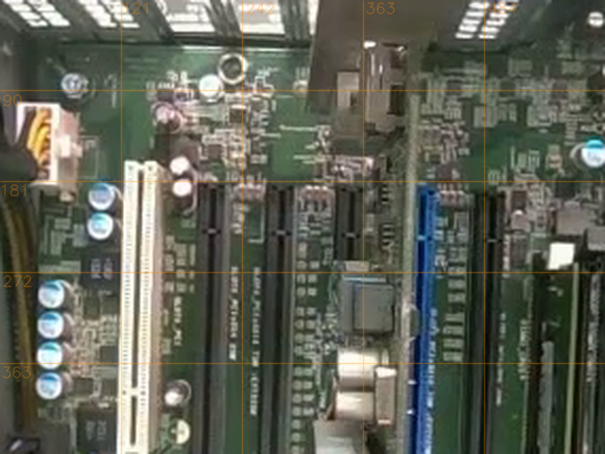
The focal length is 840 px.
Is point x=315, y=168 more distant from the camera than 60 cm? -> No.
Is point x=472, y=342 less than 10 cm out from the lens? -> No.
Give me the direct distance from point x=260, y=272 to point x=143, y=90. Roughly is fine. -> 7 cm.
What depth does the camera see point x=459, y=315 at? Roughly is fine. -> 25 cm.
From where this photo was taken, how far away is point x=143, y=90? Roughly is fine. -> 26 cm.
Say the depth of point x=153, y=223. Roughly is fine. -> 24 cm.
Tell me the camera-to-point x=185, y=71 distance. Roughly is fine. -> 26 cm.
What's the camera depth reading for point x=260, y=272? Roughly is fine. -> 25 cm.
